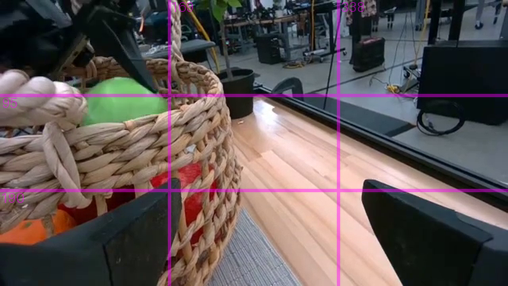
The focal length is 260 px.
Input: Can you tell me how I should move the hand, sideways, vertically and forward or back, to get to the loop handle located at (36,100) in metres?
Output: left by 0.090, up by 0.038 and back by 0.002
